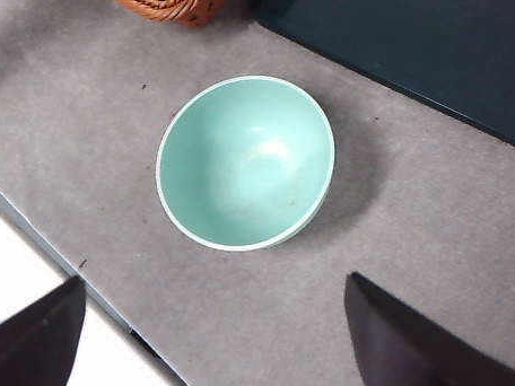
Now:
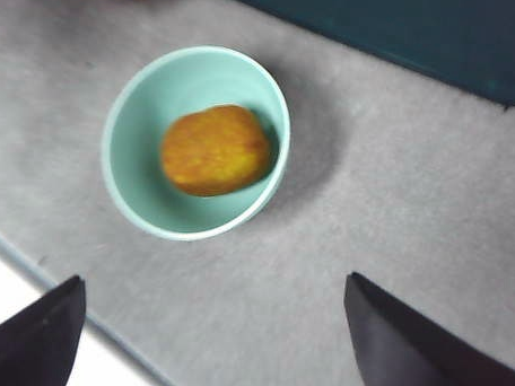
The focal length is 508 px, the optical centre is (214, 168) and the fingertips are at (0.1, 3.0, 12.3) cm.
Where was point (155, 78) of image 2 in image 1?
[208, 101]
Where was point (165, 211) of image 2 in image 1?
[206, 225]
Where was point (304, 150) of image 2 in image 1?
[343, 181]
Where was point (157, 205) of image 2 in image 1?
[199, 219]
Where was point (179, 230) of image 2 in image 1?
[218, 242]
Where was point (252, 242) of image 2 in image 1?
[286, 264]
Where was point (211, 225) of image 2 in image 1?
[248, 241]
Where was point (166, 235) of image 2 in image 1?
[207, 246]
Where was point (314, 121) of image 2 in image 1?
[355, 155]
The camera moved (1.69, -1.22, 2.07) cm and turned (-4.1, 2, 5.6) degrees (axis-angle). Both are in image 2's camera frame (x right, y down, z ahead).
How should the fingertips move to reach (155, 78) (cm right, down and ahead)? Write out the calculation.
Same point in image 1: (208, 101)
Lens distortion: small
Without the rotation = (208, 101) rotated by (4.1, -2, -5.6) degrees = (182, 65)
Shift in x = 182 - 155 = 27 px
Pixels from centre = 182 - 214 = -32 px
Depth = (focal length * move right - pixels from centre * move ahead) / shift = (508 * 1.69 - (-32) * 2.07) / 27 = (858.52 - (-66.24)) / 27 = 924.76 / 27 = 34.3 cm
Right of the camera = (x - centre x) * depth / focal length = (155 - 214) * 34.3 / 508 = -4.0 cm
Down from the camera = (y - centre y) * depth / focal length = (78 - 168) * 34.3 / 508 = -6.1 cm
Offset = (right, down, depth) - fingertips = (-4.0, -6.1, 34.3) - (0.1, 3.0, 12.3) = (-4.1, -9.1, 22.0) cm
Between the fingers? no
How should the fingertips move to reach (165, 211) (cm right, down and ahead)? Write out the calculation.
Same point in image 1: (206, 225)
Lens distortion: small
Without the rotation = (206, 225) rotated by (4.1, -2, -5.6) degrees = (192, 190)
Shift in x = 192 - 165 = 27 px
Pixels from centre = 192 - 214 = -22 px
Depth = (focal length * move right - pixels from centre * move ahead) / shift = (508 * 1.69 - (-22) * 2.07) / 27 = (858.52 - (-45.54)) / 27 = 904.06 / 27 = 33.5 cm
Right of the camera = (x - centre x) * depth / focal length = (165 - 214) * 33.5 / 508 = -3.2 cm
Down from the camera = (y - centre y) * depth / focal length = (211 - 168) * 33.5 / 508 = 2.8 cm
Offset = (right, down, depth) - fingertips = (-3.2, 2.8, 33.5) - (0.1, 3.0, 12.3) = (-3.3, -0.2, 21.2) cm
Between the fingers? no
